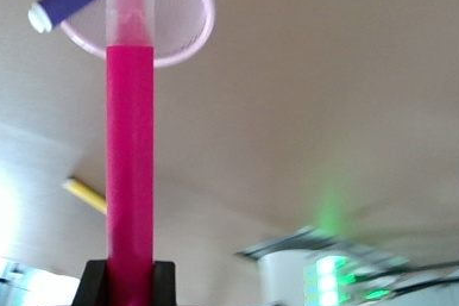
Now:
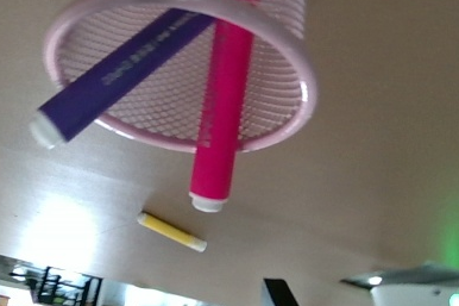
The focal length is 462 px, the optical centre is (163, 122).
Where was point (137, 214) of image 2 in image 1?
[64, 180]
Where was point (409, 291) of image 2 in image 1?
[292, 256]
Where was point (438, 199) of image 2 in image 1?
[311, 160]
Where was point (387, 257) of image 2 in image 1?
[275, 223]
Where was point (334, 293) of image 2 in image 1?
[233, 268]
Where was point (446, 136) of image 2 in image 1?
[314, 100]
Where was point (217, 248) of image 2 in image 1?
hidden
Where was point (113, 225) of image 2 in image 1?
[39, 194]
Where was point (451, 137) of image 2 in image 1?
[317, 101]
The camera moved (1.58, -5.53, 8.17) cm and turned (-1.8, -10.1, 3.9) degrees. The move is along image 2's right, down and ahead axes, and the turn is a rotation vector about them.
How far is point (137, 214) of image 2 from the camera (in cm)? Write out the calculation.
Same point in image 1: (64, 180)
Lens distortion: small
Without the rotation = (64, 180) rotated by (1.8, 10.1, -3.9) degrees = (151, 168)
Disparity in y = 168 - 214 = -46 px
Pixels from centre = 168 - 122 = 46 px
Depth = (focal length · move down - pixels from centre · move ahead) / disparity = (462 · (-5.53) - 46 · 8.17) / (-46) = (-2554.86 - 375.82) / (-46) = -2930.68 / (-46) = 63.7 cm
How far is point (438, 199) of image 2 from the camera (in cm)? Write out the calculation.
Same point in image 1: (311, 160)
Lens distortion: small
Without the rotation = (311, 160) rotated by (1.8, 10.1, -3.9) degrees = (409, 134)
Disparity in y = 134 - 199 = -65 px
Pixels from centre = 134 - 122 = 12 px
Depth = (focal length · move down - pixels from centre · move ahead) / disparity = (462 · (-5.53) - 12 · 8.17) / (-65) = (-2554.86 - 98.04) / (-65) = -2652.9 / (-65) = 40.8 cm
